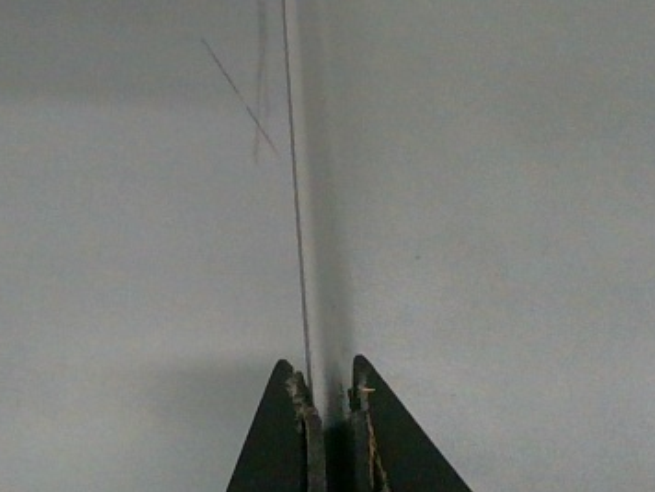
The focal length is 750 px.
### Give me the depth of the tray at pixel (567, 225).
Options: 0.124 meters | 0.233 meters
0.124 meters

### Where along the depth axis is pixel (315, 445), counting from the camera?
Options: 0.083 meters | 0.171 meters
0.083 meters

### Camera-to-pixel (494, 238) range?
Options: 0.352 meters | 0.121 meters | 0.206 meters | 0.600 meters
0.121 meters

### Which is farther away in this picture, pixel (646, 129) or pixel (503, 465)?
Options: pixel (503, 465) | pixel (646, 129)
pixel (646, 129)

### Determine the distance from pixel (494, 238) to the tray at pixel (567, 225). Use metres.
0.013 meters.

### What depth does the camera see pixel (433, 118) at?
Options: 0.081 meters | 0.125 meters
0.125 meters

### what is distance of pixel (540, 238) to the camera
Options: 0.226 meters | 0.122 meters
0.122 meters

